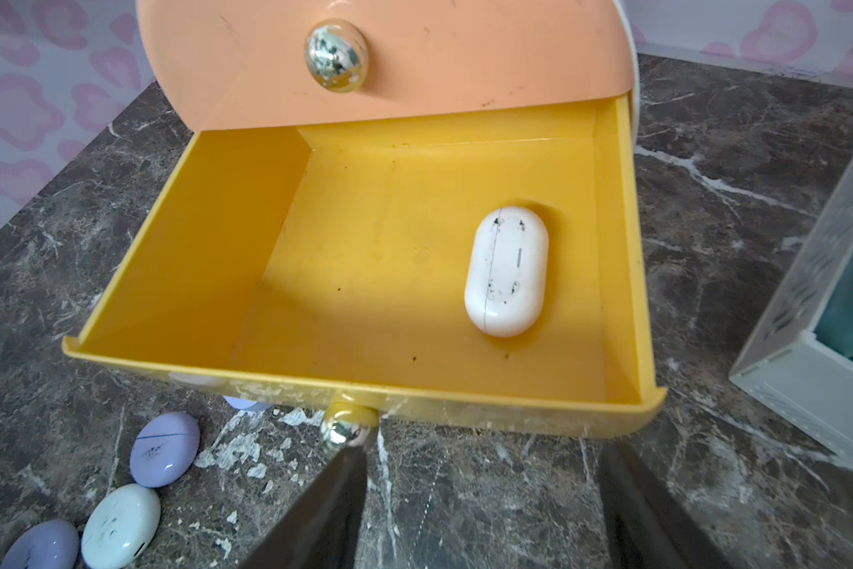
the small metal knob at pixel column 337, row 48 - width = 2.2 centimetres
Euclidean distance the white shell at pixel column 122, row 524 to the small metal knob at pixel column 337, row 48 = 34.6 centimetres
